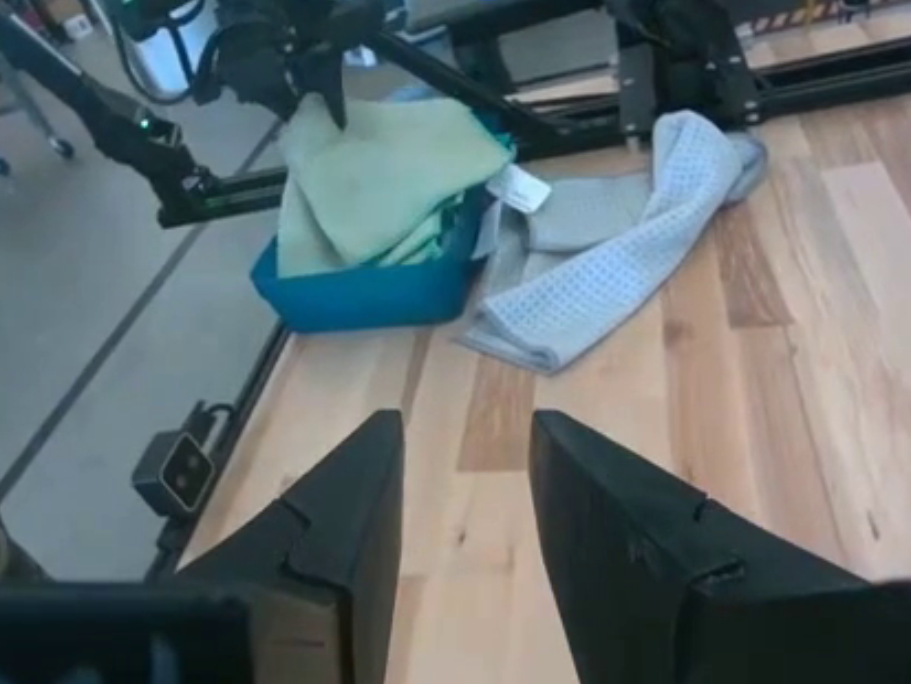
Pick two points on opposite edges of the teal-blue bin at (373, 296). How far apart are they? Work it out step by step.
Actual span ≈ 17.6 cm
Opposite edges: (271, 302), (470, 252)
Apparent span = √((470 − 271)² + (302 − 252)²) = 205 px
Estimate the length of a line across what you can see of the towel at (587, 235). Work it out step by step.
Actual span ≈ 26.2 cm
Opposite edges: (475, 348), (703, 120)
Apparent span = √((703 − 475)² + (348 − 120)²) = 322 px
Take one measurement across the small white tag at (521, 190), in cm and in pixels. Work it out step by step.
Actual span ≈ 4.5 cm
Opposite edges: (497, 177), (543, 202)
Apparent span = √((543 − 497)² + (202 − 177)²) = 52 px
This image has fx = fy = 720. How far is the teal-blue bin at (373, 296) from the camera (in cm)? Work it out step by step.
Distance = focal length × actual span ÷ apparent span = 720 × 17.6 ÷ 205 = 61.8 cm
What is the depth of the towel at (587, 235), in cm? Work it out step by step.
Distance = focal length × actual span ÷ apparent span = 720 × 26.2 ÷ 322 = 58.6 cm
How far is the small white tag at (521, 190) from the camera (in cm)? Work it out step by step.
Distance = focal length × actual span ÷ apparent span = 720 × 4.5 ÷ 52 = 62.3 cm
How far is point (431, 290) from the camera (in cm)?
56.8
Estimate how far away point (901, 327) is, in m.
0.44
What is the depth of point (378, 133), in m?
0.64
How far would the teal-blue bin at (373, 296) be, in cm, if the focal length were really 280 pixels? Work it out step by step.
Distance = focal length × actual span ÷ apparent span = 280 × 17.6 ÷ 205 = 24.0 cm
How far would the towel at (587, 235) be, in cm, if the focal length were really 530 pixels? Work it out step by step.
Distance = focal length × actual span ÷ apparent span = 530 × 26.2 ÷ 322 = 43.1 cm
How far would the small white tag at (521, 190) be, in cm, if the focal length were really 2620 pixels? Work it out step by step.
Distance = focal length × actual span ÷ apparent span = 2620 × 4.5 ÷ 52 = 226.7 cm
